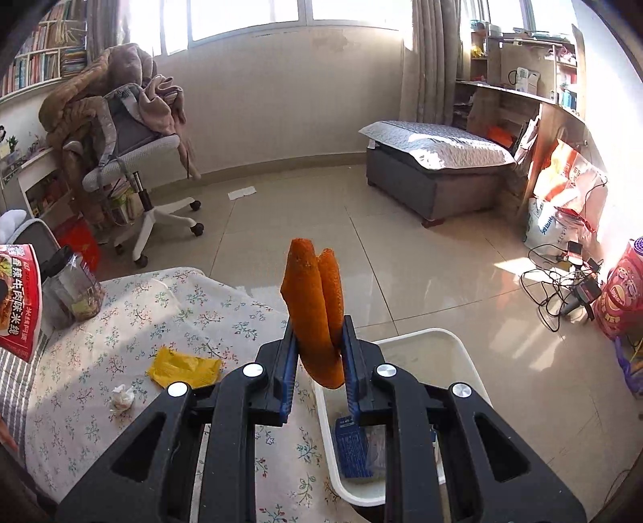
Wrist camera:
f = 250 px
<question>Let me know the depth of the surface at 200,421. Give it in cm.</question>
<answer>Around 6.1 cm</answer>
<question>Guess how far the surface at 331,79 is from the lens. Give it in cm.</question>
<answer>Around 130.2 cm</answer>
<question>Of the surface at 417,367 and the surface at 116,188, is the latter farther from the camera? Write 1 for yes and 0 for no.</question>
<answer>1</answer>
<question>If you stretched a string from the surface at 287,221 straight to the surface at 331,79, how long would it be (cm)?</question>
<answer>Around 104.5 cm</answer>
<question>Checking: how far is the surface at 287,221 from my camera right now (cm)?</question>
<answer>Around 112.6 cm</answer>
